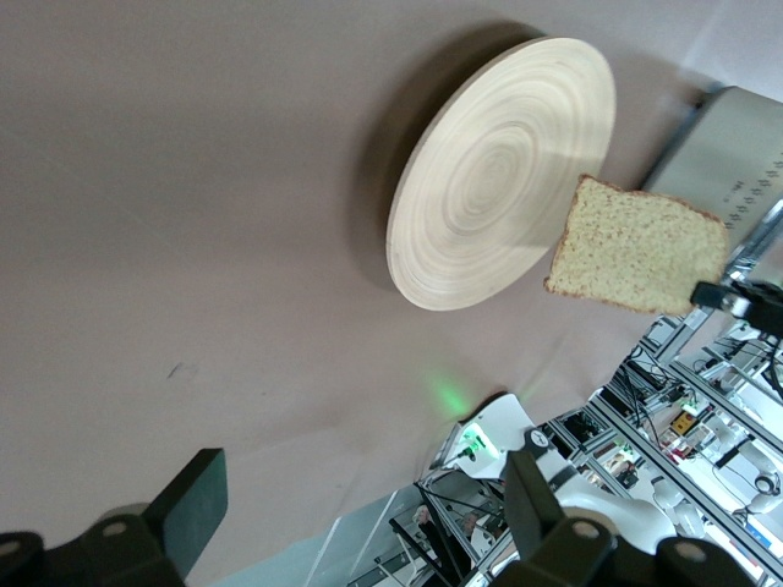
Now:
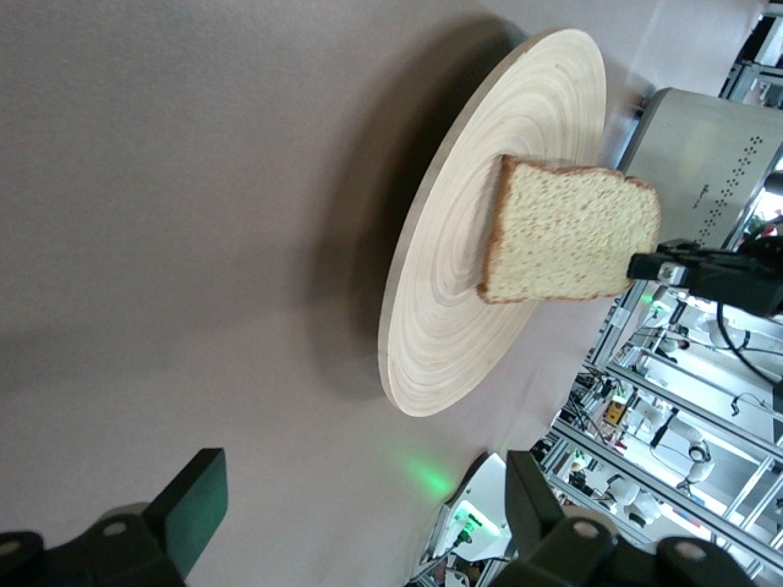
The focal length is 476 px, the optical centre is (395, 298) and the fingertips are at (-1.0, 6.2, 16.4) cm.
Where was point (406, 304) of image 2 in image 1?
[415, 215]
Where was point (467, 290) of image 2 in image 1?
[478, 226]
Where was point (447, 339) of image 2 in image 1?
[453, 259]
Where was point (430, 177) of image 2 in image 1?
[430, 129]
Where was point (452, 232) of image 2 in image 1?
[464, 176]
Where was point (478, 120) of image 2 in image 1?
[479, 96]
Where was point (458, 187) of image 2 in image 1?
[468, 143]
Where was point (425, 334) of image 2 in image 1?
[431, 246]
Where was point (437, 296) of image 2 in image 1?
[447, 222]
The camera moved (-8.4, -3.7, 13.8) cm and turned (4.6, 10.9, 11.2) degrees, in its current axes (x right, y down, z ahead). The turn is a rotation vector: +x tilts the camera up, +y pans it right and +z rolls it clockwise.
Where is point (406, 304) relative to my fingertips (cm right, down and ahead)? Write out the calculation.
Same point in image 1: (415, 215)
Lens distortion: small
With the camera's turn undone = (415, 215) rotated by (-4.6, -10.9, -11.2) degrees = (312, 260)
Shift in x = 312 - 406 = -94 px
Pixels from centre = 312 - 395 = -83 px
Depth = (focal length · move right - pixels from centre · move ahead) / shift = (476 · (-8.4) - (-83) · 13.8) / (-94) = (-3998.4 - (-1145.4)) / (-94) = -2853 / (-94) = 30.4 cm
Right of the camera = (x - centre x) · depth / focal length = (406 - 395) · 30.4 / 476 = 0.7 cm
Down from the camera = (y - centre y) · depth / focal length = (304 - 298) · 30.4 / 476 = 0.4 cm
From the fingertips = (right, down, depth) - fingertips = (0.7, 0.4, 30.4) - (-1.0, 6.2, 16.4) = (1.7, -5.8, 14.0) cm
Would closing now pinch that exact spot? no
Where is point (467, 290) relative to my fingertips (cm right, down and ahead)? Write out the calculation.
Same point in image 1: (478, 226)
Lens distortion: small
With the camera's turn undone = (478, 226) rotated by (-4.6, -10.9, -11.2) degrees = (375, 260)
Shift in x = 375 - 467 = -92 px
Pixels from centre = 375 - 395 = -20 px
Depth = (focal length · move right - pixels from centre · move ahead) / shift = (476 · (-8.4) - (-20) · 13.8) / (-92) = (-3998.4 - (-276)) / (-92) = -3722.4 / (-92) = 40.5 cm
Right of the camera = (x - centre x) · depth / focal length = (467 - 395) · 40.5 / 476 = 6.1 cm
Down from the camera = (y - centre y) · depth / focal length = (290 - 298) · 40.5 / 476 = -0.7 cm
From the fingertips = (right, down, depth) - fingertips = (6.1, -0.7, 40.5) - (-1.0, 6.2, 16.4) = (7.1, -6.9, 24.1) cm
Would closing now pinch that exact spot? no
